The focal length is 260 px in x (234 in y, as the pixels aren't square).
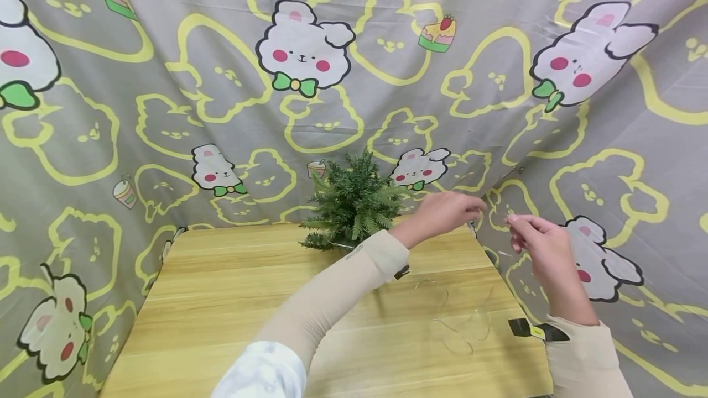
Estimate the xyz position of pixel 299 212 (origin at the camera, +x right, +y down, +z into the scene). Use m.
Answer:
(-0.190, 0.050, 0.890)

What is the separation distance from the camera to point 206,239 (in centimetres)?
83.5

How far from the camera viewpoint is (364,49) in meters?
0.557

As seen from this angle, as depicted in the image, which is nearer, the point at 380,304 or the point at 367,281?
the point at 367,281

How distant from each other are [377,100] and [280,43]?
250mm

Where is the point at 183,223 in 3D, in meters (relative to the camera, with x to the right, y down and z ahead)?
(-0.568, 0.087, 0.858)

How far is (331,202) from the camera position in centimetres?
64.5

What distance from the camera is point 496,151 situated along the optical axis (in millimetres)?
702

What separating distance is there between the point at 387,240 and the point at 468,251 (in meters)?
0.557

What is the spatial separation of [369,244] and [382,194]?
24.5cm

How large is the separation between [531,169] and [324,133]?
54.4cm

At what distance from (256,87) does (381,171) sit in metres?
0.422

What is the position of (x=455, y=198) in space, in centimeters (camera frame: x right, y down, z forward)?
(16.9, -0.3, 42.7)

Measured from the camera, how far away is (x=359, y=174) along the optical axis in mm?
584

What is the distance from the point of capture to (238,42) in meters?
0.510

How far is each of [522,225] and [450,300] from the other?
1.261 feet

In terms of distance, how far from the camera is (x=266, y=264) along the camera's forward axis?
75.2cm

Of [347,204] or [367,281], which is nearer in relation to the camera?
[367,281]

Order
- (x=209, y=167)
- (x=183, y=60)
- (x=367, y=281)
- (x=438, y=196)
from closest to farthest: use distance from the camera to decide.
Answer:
1. (x=367, y=281)
2. (x=438, y=196)
3. (x=183, y=60)
4. (x=209, y=167)

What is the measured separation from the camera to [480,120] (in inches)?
26.89

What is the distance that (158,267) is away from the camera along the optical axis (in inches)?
29.15

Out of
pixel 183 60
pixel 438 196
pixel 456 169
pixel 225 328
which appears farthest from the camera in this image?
pixel 456 169
